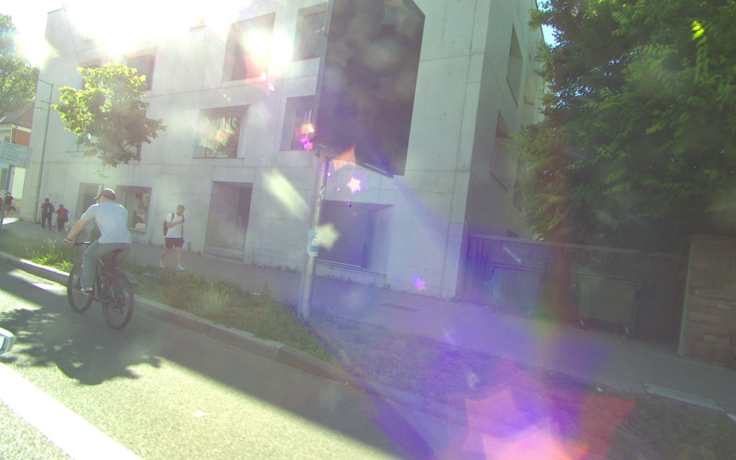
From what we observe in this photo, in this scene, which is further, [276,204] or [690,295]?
[276,204]

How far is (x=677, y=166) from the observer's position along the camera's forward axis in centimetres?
543

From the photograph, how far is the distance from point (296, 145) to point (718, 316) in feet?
48.1

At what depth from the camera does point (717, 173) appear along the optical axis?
16.9 ft

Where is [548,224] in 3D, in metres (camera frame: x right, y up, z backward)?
(4.07, 0.35, -8.62)

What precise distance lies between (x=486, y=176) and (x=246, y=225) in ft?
36.9

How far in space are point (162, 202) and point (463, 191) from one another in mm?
14154

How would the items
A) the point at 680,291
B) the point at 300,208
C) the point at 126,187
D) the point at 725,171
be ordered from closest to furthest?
the point at 725,171 → the point at 680,291 → the point at 300,208 → the point at 126,187

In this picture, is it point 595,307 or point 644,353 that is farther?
point 595,307

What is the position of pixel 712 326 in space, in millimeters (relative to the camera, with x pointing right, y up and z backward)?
(6019, -1448, -6637)

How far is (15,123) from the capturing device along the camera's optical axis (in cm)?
3586

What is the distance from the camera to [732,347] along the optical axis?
21.3ft

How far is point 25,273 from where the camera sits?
27.7 feet

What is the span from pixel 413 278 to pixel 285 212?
5536 millimetres

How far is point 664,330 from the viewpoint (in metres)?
8.80

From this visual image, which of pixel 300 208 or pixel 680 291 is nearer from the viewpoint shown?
pixel 680 291

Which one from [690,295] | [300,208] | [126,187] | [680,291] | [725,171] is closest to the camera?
[725,171]

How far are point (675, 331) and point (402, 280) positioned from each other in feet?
21.8

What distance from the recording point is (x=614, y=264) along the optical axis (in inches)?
367

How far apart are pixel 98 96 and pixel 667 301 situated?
14.3 meters

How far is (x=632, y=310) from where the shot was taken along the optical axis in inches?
326

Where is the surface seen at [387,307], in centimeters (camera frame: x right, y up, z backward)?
(42, -148, -867)

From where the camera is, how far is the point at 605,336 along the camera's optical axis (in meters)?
8.25
